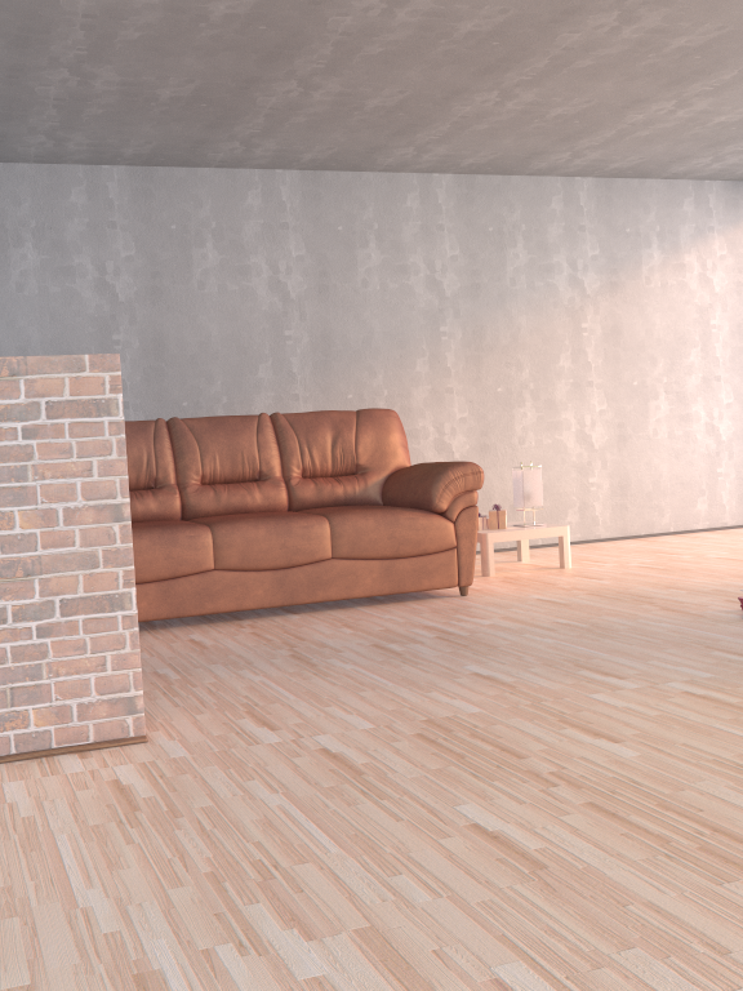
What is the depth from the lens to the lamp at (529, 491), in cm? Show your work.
Edge pixels: (530, 465), (532, 525)
Physical size across the line of sight ~ 34.5 cm
Apparent size = sqrt((532 - 530)**2 + (525 - 465)**2) = 60 px
Focal length ~ 1140 px
Distance = focal length * physical size / apparent size = 1140 * 34.5 / 60 = 655.5 cm
